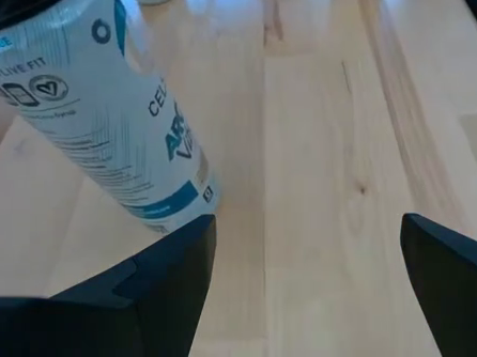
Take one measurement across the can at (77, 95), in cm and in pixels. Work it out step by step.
Real span ≈ 5.2 cm
Opposite edges: (44, 134), (130, 35)
Apparent span = √((130 − 44)² + (134 − 35)²) = 131 px
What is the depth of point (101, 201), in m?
0.25
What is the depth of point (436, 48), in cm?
29.1
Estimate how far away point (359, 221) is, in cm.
21.6
